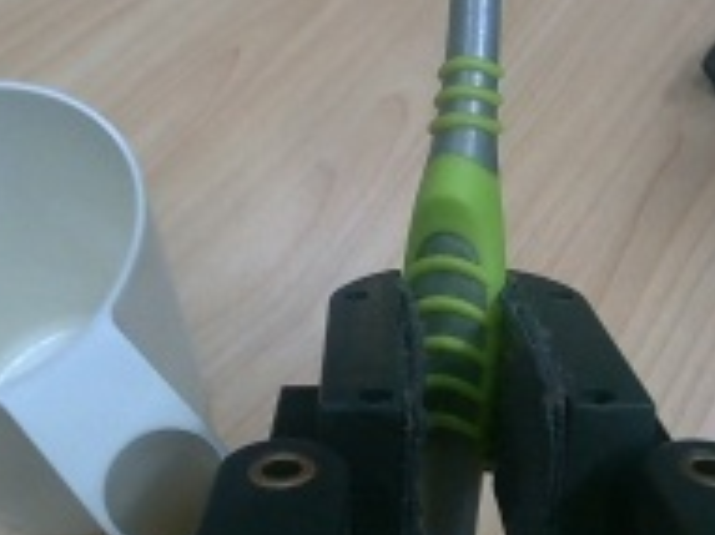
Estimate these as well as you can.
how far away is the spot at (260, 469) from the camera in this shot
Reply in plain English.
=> Measured from the camera, the spot at (260, 469) is 7.2 cm away.
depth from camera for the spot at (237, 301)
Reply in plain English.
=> The spot at (237, 301) lies at roughly 25.7 cm from the camera.
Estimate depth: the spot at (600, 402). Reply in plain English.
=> The spot at (600, 402) lies at roughly 7.6 cm from the camera.
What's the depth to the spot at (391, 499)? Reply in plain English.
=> From where the picture was taken, the spot at (391, 499) is about 7.5 cm away.
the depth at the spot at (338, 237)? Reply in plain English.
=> The range from the camera to the spot at (338, 237) is 27.1 cm.
